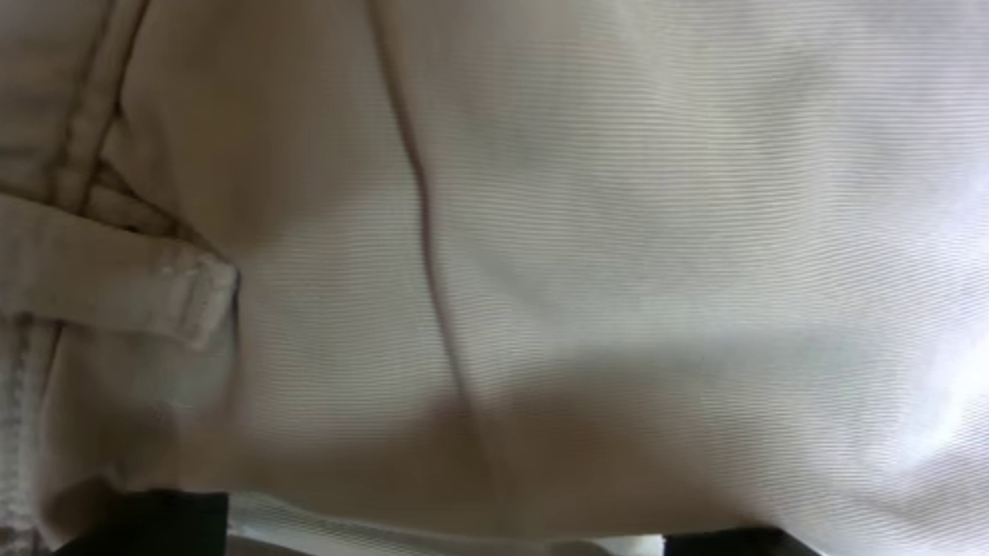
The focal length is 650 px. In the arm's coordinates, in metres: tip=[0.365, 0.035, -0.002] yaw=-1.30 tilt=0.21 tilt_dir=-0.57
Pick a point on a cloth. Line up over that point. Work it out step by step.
Cloth: pixel (622, 171)
Spot straight below the gripper: (443, 503)
Gap right in the image ≈ 0.021 m
Gap up in the image ≈ 0.049 m
Image right, in the arm's axes = (cos(yaw), sin(yaw)) = (cos(-1.30), sin(-1.30)) = (0.267, -0.964)
Image up, in the arm's axes = (-sin(yaw), cos(yaw)) = (0.964, 0.267)
Move = gap right × image right + gap up × image up = 0.021 × (0.267, -0.964) + 0.049 × (0.964, 0.267) = (0.053, -0.007) m
Target = tip + move = (0.365, 0.035) + (0.053, -0.007) = (0.418, 0.028) m
Distance to move = √(0.053² + (-0.007)²) = 0.053 m
Lined up before moving (within 0.02 m)? 0.053 ≥ 0.02, so no
